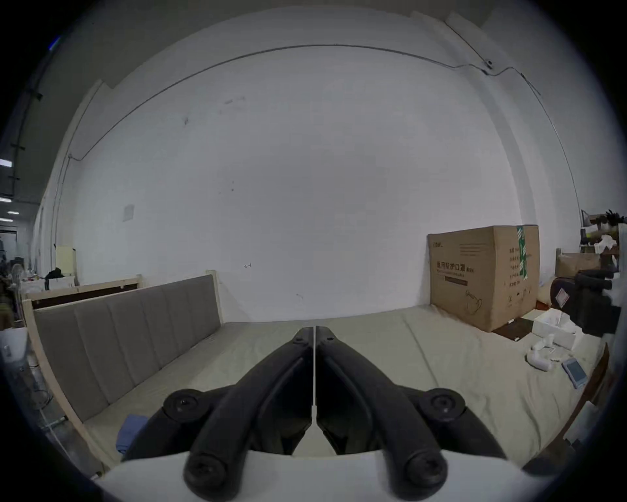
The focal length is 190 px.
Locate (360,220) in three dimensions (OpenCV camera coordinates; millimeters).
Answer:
(308, -205, 1179)

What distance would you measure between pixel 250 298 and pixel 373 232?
942mm

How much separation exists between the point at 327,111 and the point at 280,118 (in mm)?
370

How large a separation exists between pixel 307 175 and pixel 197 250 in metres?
0.971

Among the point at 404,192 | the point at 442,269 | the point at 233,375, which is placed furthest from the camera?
the point at 404,192

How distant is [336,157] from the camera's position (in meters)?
1.179

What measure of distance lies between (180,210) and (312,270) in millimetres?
1158

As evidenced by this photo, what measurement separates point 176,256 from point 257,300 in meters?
0.772

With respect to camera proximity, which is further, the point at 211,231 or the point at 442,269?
the point at 211,231

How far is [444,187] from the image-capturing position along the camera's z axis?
114.5 centimetres

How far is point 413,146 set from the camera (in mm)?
1151

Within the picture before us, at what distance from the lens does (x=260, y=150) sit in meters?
1.197

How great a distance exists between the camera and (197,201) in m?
1.216

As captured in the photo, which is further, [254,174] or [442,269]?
[254,174]

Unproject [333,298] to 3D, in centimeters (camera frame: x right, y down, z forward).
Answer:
(12.9, 30.6, 118.7)

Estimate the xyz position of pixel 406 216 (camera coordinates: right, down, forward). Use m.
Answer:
(0.641, -0.242, 1.168)

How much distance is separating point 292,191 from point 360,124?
754 mm

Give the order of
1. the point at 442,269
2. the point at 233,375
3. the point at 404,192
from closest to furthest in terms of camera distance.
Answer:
the point at 233,375 < the point at 442,269 < the point at 404,192

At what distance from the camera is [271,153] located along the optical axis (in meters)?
1.194

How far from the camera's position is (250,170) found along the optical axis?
3.937ft

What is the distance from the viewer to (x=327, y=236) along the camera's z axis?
118.6 cm

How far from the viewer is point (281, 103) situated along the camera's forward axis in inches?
46.77

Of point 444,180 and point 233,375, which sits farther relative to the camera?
point 444,180
